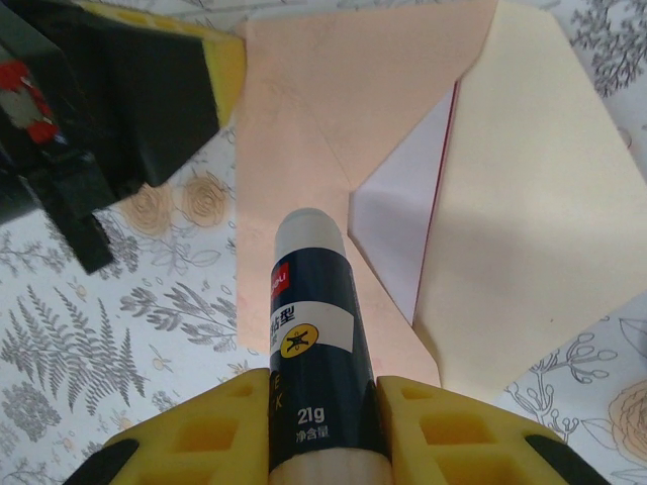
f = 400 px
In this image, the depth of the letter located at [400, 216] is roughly 6.5 in.
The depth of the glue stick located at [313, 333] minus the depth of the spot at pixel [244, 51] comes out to -3.3 in.
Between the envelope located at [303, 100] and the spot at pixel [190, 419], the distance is 5.4 in.
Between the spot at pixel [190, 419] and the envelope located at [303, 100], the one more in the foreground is the spot at pixel [190, 419].
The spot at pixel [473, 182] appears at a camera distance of 6.0 in.
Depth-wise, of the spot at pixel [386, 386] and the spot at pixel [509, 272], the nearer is the spot at pixel [386, 386].
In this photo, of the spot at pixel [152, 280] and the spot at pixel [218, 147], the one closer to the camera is the spot at pixel [218, 147].
